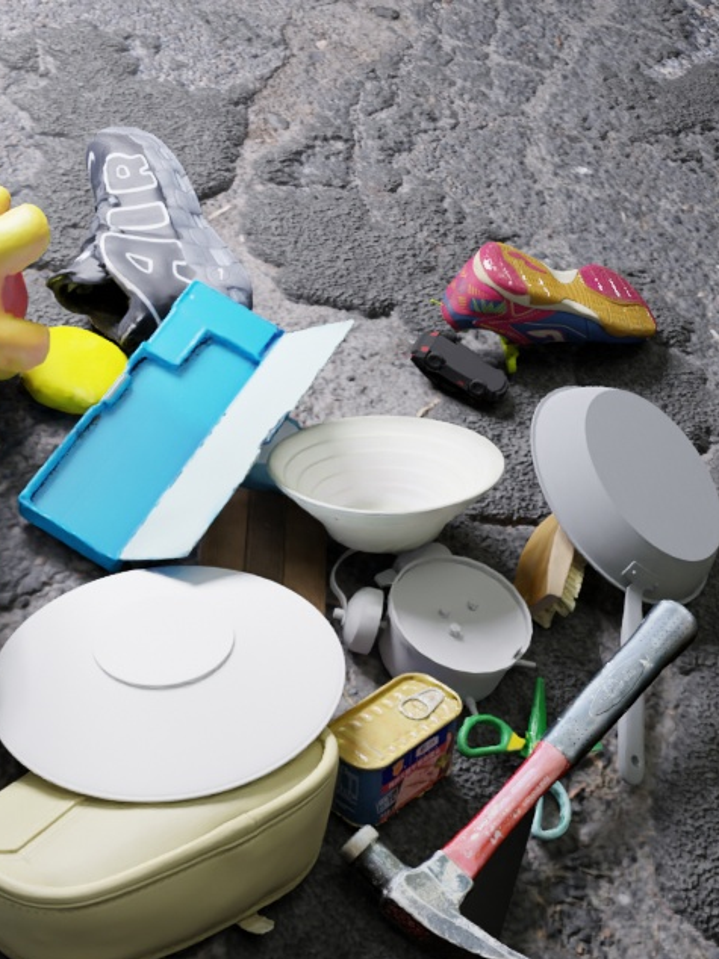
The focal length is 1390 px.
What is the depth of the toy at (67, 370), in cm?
112.5
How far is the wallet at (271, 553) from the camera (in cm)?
104.4
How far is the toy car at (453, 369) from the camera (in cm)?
122.3
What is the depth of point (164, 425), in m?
1.008
